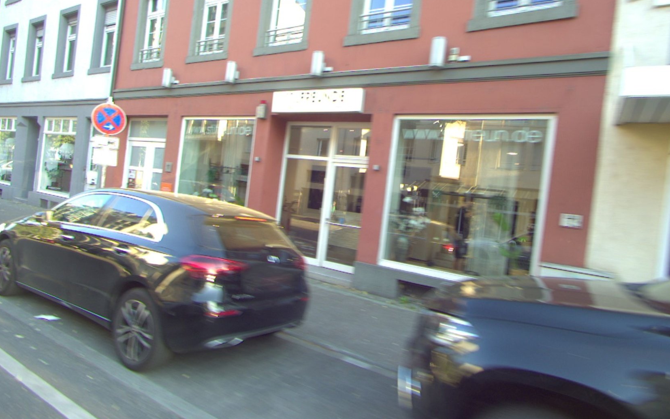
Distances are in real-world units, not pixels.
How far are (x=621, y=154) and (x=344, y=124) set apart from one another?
463cm

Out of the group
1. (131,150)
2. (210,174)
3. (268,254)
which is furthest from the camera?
(131,150)

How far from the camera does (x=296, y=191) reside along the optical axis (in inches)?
542

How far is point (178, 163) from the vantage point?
999 centimetres

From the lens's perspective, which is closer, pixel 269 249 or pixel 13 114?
pixel 269 249

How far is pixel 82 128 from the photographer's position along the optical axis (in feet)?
40.9

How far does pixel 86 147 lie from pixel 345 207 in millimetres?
8235

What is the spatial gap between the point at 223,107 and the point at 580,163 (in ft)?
23.3

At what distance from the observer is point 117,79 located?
11517 millimetres

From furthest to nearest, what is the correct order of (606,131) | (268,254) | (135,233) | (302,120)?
(302,120), (606,131), (135,233), (268,254)

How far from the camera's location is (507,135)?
6.11m

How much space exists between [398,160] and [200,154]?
5.99 meters

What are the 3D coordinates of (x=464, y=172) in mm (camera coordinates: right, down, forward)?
(3679, -996, 11325)

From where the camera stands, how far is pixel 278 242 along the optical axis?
4072 millimetres

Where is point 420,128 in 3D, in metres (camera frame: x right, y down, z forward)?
(1.59, -1.45, 7.42)

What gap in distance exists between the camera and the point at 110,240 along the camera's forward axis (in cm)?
370

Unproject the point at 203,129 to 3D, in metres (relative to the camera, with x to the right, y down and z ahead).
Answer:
(-3.54, -2.05, 10.73)

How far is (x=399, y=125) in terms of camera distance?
22.6 ft

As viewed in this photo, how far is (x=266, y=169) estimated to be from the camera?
8.41 m

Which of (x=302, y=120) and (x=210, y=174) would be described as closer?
(x=302, y=120)

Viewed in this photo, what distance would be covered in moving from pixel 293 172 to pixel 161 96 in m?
4.93

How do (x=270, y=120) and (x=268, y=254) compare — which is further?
(x=270, y=120)

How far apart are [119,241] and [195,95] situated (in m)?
6.84
